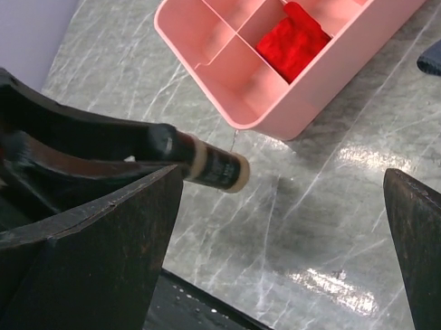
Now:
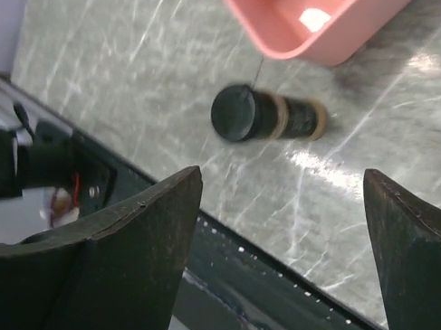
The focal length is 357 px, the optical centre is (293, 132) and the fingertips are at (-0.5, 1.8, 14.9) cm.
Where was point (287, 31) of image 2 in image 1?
[250, 112]
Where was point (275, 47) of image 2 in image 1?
[240, 122]
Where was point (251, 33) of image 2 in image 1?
[222, 113]
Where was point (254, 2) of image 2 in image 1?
[226, 94]
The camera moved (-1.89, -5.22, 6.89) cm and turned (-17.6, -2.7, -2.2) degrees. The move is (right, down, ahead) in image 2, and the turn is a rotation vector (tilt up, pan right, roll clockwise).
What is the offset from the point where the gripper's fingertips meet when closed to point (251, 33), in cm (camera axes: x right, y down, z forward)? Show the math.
Same point in image 1: (222, 113)
Lens distortion: small
With the camera's turn undone = (222, 113) rotated by (17.6, 2.7, 2.2) degrees = (238, -4)
Disparity in y = -4 - 33 = -37 px
Pixels from centre = -4 - 132 = -136 px
Depth = (focal length × move down - pixels from centre × move ahead) / disparity = (357 × (-5.22) - (-136) × 6.89) / (-37) = (-1863.54 - (-937.04)) / (-37) = -926.5 / (-37) = 25.0 cm
Right of the camera = (x - centre x) × depth / focal length = (251 - 293) × 25.0 / 357 = -2.9 cm
Down from the camera = (y - centre y) × depth / focal length = (33 - 132) × 25.0 / 357 = -6.9 cm
From the fingertips = (right, down, depth) - fingertips = (-2.9, -6.9, 25.0) - (-0.5, 1.8, 14.9) = (-2.4, -8.7, 10.1) cm
Would the fingertips close on that exact spot? no
